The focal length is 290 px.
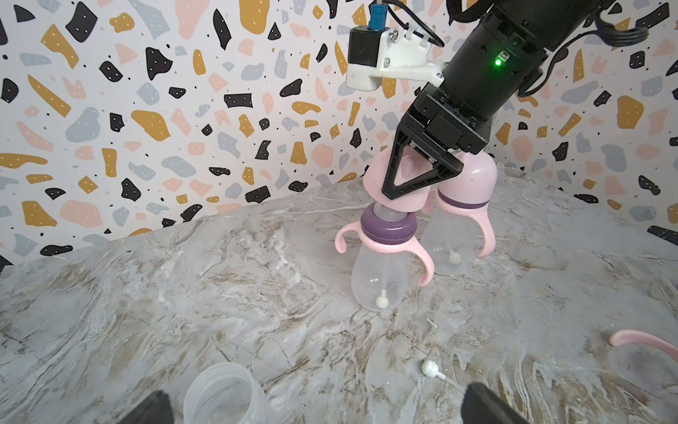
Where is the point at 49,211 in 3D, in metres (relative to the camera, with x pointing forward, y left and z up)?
(0.465, 0.515, 0.002)

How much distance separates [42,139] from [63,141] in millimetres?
26

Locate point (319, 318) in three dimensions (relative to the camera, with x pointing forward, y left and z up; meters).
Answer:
(0.405, 0.029, -0.146)

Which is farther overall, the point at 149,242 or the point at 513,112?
the point at 513,112

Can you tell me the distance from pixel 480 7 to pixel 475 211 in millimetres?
230

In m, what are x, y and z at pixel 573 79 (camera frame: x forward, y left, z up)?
(0.716, -0.512, 0.269)

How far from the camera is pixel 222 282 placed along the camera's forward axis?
0.451m

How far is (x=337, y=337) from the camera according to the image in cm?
38.2

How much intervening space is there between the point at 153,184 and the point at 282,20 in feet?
1.219

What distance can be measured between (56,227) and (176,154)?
249mm

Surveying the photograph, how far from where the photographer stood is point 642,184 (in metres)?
0.652

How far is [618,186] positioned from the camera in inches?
26.88

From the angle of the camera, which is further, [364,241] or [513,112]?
[513,112]

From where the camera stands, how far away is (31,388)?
30.2cm

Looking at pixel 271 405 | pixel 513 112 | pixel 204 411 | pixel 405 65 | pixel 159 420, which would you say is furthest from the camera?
pixel 513 112

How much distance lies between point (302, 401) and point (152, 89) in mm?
507

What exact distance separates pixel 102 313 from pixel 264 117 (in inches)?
16.92

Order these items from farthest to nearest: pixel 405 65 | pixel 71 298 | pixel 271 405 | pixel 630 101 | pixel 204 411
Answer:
pixel 630 101 > pixel 71 298 > pixel 271 405 > pixel 405 65 > pixel 204 411

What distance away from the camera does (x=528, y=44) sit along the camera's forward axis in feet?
0.753

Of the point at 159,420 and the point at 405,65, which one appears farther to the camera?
the point at 405,65

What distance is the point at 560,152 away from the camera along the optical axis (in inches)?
30.04

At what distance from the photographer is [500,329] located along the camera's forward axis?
40.6 cm

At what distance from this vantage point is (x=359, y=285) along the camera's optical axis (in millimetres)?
412
